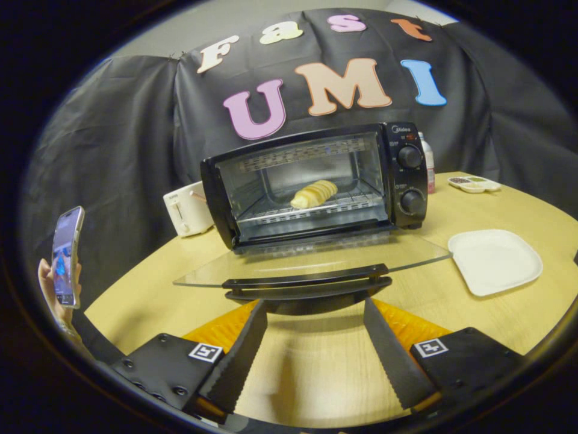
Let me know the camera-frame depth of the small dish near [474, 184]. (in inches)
15.8 in.
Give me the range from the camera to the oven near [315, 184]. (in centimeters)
33.5 cm.
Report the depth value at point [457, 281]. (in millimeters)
161 mm.
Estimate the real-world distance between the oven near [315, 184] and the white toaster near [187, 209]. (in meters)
0.413 m.
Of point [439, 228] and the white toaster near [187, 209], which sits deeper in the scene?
The white toaster near [187, 209].
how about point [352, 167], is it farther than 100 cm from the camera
Nope.
